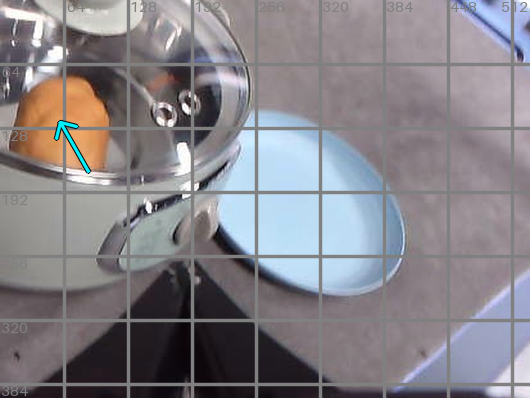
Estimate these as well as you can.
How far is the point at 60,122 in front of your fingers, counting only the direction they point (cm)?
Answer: Around 23.5 centimetres
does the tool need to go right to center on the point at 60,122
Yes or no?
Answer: No
